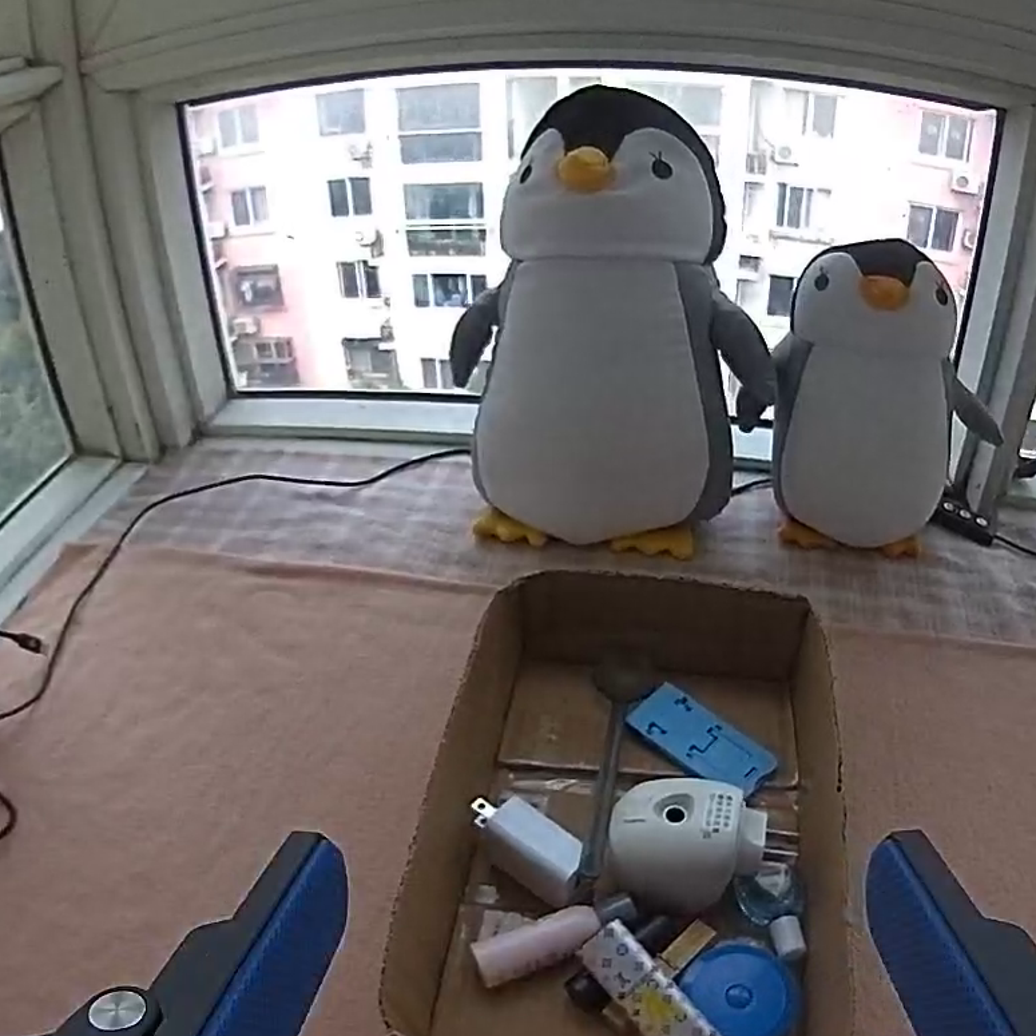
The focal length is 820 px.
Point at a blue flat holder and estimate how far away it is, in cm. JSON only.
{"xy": [702, 735], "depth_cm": 41.5}
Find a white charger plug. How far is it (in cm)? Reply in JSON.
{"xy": [528, 842], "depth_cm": 33.8}
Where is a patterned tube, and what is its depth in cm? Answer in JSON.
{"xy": [663, 1001], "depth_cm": 29.1}
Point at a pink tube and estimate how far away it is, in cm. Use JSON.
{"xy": [530, 943], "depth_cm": 31.8}
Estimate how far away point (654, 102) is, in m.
0.429
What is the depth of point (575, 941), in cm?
32.3
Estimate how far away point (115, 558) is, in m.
0.549
